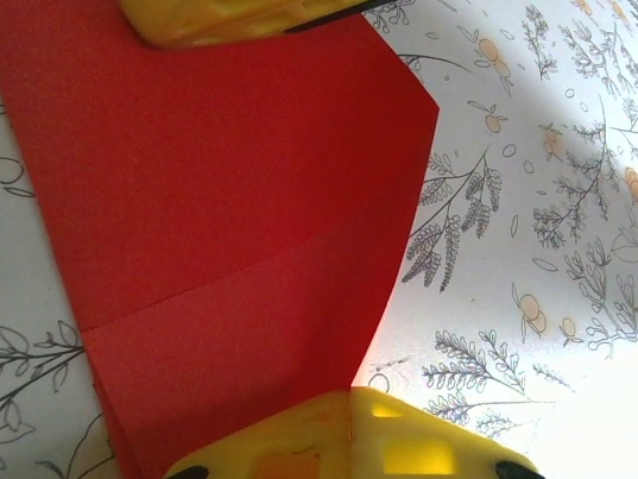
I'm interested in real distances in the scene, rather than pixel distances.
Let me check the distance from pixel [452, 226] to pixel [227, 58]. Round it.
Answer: 8 centimeters.
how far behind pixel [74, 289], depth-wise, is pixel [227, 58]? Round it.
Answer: 4 centimeters.
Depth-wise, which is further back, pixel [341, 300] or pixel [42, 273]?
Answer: Pixel [341, 300].
